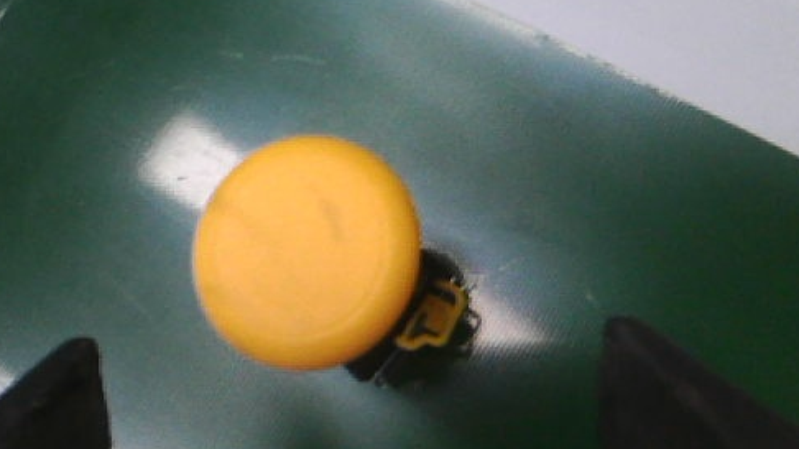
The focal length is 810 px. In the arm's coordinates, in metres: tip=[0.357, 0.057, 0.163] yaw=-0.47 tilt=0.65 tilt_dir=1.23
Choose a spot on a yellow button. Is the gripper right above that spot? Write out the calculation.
Yellow button: pixel (306, 255)
Where the gripper would land: (397, 399)
Gap right in the image ≈ -0.009 m
Gap up in the image ≈ 0.021 m
Image right, in the arm's axes = (cos(yaw), sin(yaw)) = (cos(-0.47), sin(-0.47)) = (0.892, -0.453)
Image up, in the arm's axes = (-sin(yaw), cos(yaw)) = (0.453, 0.892)
Move = gap right * image right + gap up * image up = -0.009 * (0.892, -0.453) + 0.021 * (0.453, 0.892) = (0.001, 0.023) m
Goal = tip + move = (0.357, 0.057) + (0.001, 0.023) = (0.358, 0.080) m
Distance to move = sqrt(0.001^2 + 0.023^2) = 0.023 m
Lined up (within 0.02 m)? 0.023 >= 0.02, so no
